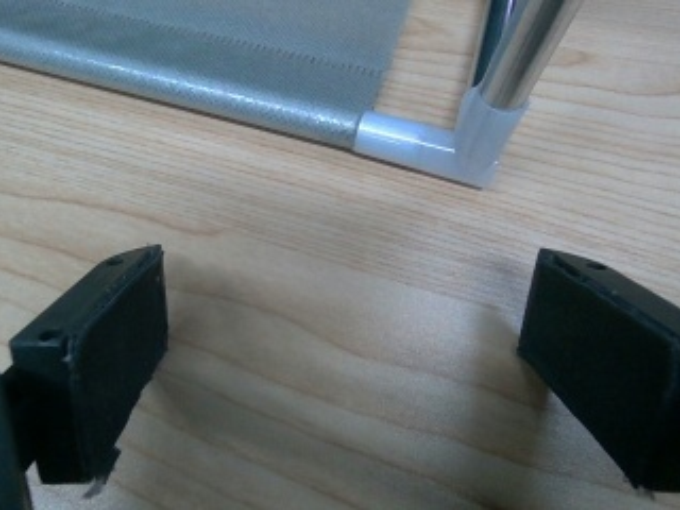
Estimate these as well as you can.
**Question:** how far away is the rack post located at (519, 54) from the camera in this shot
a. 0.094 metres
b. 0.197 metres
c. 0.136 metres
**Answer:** a

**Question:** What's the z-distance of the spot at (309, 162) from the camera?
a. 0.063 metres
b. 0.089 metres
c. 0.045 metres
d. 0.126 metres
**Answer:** d

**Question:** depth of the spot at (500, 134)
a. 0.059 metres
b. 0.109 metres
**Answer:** b

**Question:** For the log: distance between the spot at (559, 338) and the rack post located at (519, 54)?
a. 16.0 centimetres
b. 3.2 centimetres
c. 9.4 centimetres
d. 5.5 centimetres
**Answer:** d

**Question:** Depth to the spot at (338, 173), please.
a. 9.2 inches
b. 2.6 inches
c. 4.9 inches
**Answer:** c

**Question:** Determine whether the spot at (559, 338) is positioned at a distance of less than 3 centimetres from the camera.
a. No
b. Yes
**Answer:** a

